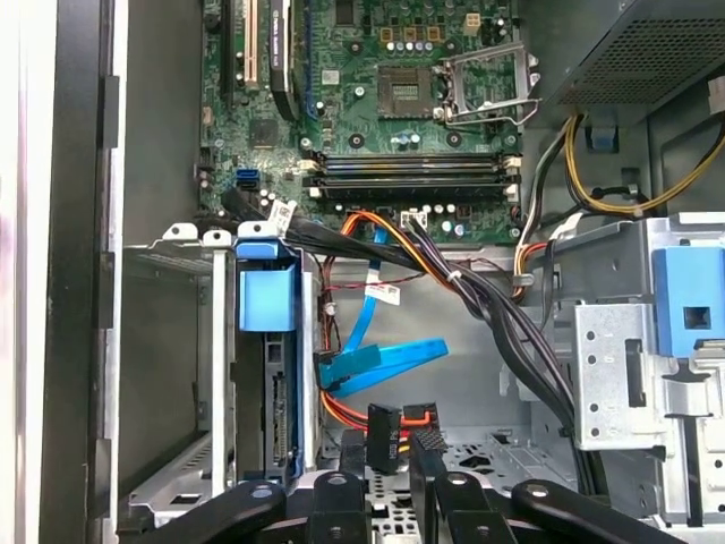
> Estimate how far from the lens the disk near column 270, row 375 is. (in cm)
20cm
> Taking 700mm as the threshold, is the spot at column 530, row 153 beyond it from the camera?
nope
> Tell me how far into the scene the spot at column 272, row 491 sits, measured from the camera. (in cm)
10cm
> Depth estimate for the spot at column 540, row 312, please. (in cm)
29cm
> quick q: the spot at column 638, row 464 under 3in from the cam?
nope
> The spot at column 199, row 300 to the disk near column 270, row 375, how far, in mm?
174mm
